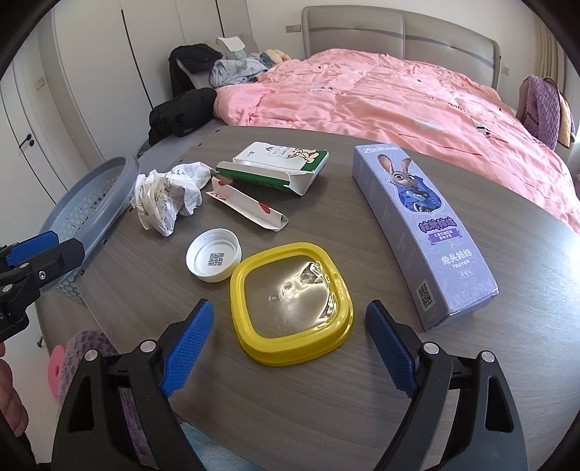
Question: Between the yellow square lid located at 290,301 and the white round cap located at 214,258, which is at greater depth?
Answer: Probably the white round cap.

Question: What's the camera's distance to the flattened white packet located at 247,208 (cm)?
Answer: That's 17.2 centimeters.

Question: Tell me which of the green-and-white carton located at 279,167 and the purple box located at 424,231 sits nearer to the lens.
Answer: The purple box, I think.

